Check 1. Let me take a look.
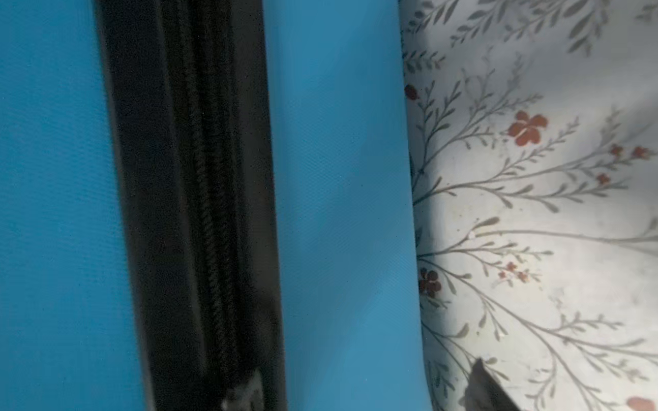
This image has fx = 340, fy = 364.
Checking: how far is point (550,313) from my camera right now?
Around 13.4 centimetres.
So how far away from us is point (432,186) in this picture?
Around 17.3 centimetres.
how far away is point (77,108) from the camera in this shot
Around 8.5 centimetres.
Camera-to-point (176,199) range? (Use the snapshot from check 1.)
Around 8.8 centimetres.
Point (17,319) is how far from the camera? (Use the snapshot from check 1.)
Around 8.2 centimetres.
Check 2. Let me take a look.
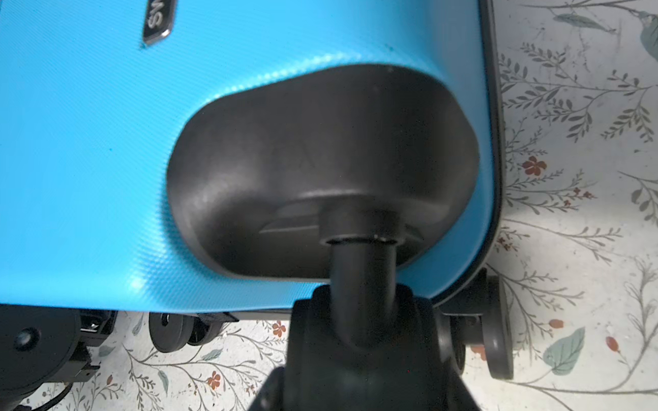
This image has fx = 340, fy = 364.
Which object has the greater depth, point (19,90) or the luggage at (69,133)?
Point (19,90).
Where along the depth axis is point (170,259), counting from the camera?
Around 9.4 centimetres.
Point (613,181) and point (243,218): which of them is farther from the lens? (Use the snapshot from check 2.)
Point (613,181).
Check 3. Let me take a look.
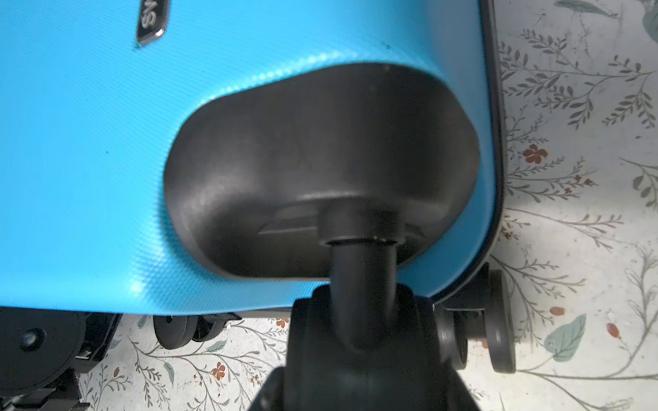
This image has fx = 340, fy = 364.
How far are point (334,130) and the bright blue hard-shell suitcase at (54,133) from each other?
Around 11.0 centimetres.
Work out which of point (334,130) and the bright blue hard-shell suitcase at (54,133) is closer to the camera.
Point (334,130).
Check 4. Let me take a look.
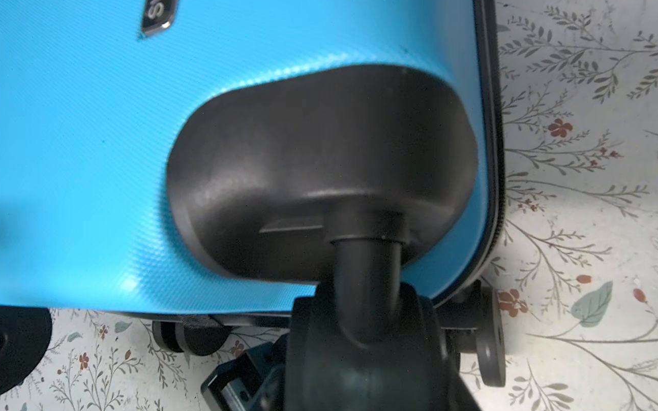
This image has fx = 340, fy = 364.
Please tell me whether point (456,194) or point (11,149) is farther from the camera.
Point (11,149).
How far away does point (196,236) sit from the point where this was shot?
Around 9.0 centimetres.
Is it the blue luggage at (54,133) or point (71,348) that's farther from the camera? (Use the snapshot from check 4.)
Point (71,348).
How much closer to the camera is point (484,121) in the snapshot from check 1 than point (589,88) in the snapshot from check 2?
7.9 centimetres.
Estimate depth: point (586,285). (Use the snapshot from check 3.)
Around 20.6 centimetres.
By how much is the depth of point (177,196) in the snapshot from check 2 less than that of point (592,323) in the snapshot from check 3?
11.7 centimetres.
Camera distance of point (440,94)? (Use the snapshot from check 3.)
Around 6.8 centimetres.
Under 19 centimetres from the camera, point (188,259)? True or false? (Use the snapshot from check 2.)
True.
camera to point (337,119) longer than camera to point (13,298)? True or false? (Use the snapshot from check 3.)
False.
